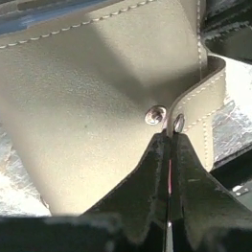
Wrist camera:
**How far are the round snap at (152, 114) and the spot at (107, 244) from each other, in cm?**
Approximately 11.7 centimetres.

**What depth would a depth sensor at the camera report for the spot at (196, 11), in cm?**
Somewhere near 13.6 centimetres.

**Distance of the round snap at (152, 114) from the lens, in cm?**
It's roughly 15.0 centimetres from the lens.

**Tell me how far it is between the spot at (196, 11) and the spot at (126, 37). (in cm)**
That's roughly 2.7 centimetres.

